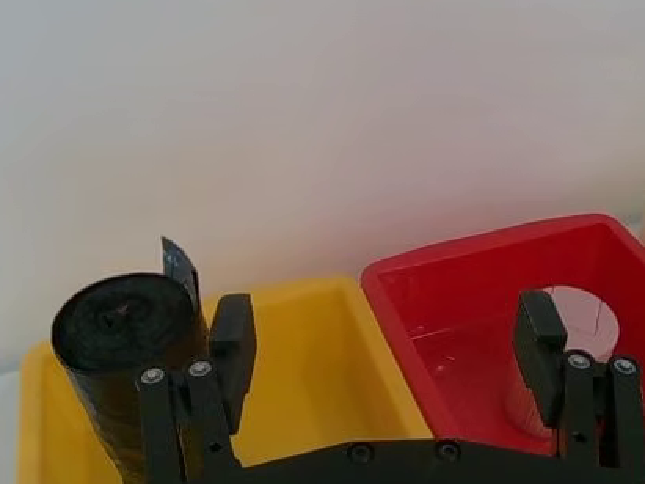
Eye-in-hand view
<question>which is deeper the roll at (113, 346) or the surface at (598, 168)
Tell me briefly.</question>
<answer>The surface at (598, 168).</answer>
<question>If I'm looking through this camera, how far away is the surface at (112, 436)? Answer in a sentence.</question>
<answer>I'd estimate 0.231 metres.</answer>
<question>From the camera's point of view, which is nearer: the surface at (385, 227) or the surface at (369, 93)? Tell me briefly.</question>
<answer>the surface at (369, 93)</answer>
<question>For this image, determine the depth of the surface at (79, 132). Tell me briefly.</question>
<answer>Approximately 0.352 metres.</answer>
